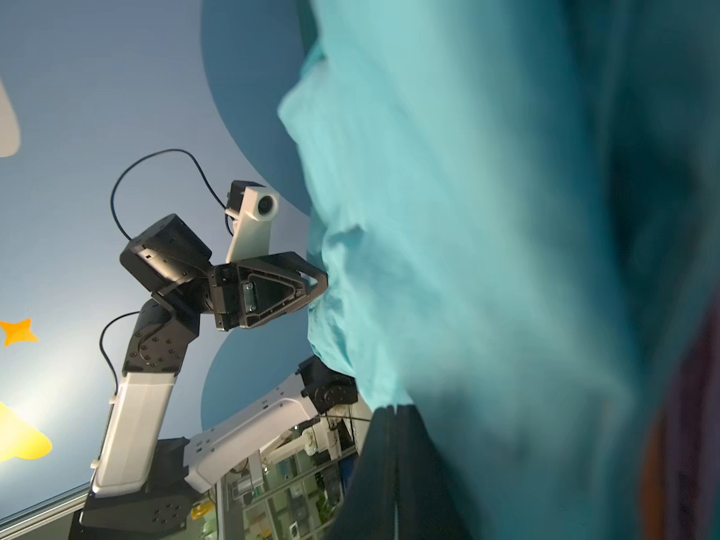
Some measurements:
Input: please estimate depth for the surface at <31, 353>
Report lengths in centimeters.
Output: 66.3 centimeters
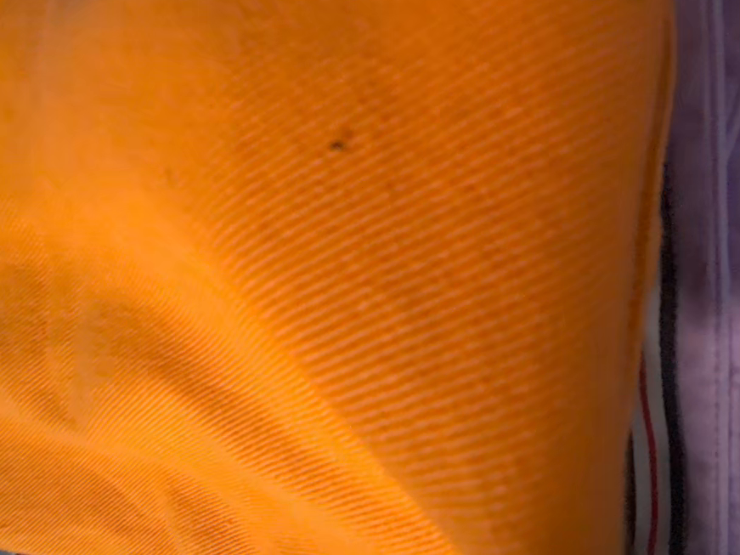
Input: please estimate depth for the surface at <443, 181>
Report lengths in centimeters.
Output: 6.3 centimeters
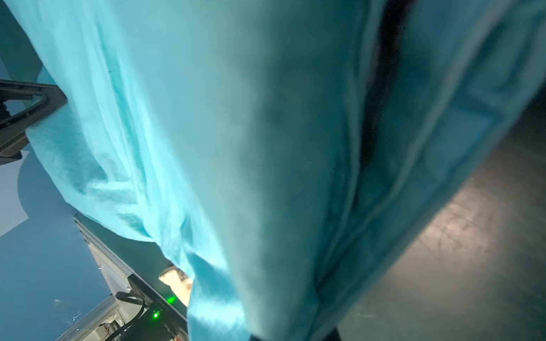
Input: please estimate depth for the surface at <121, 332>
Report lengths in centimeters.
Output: 39.4 centimeters
